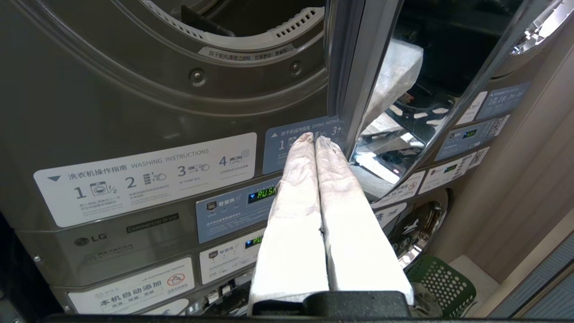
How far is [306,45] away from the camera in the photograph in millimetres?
482

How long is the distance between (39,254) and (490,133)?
48.71 inches

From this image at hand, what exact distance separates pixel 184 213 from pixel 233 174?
10.2cm

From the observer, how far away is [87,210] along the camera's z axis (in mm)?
391

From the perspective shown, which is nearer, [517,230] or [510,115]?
[510,115]

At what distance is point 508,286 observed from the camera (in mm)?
1194

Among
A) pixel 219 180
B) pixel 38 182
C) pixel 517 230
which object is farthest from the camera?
pixel 517 230

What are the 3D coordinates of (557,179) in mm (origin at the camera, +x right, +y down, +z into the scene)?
(1302, 71, 1421)

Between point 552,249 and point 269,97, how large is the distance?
1175 millimetres

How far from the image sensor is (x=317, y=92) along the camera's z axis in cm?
50.8

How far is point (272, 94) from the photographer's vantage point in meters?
0.475

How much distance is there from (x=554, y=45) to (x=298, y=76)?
88.2cm

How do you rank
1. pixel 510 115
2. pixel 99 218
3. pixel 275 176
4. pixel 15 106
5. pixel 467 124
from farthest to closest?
pixel 510 115, pixel 467 124, pixel 275 176, pixel 99 218, pixel 15 106

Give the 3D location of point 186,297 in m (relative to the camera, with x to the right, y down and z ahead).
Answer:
(-0.212, 0.277, 0.616)

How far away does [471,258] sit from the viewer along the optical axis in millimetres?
1917

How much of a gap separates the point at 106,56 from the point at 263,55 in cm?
21.1

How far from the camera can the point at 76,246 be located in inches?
16.30

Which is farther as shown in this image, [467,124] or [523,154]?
[523,154]

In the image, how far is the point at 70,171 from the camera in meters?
0.353

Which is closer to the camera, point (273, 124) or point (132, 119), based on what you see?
point (132, 119)

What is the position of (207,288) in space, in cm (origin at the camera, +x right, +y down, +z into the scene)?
(-17.4, 26.6, 63.6)

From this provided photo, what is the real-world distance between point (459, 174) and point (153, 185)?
3.405 ft

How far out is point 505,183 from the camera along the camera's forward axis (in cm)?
143.9
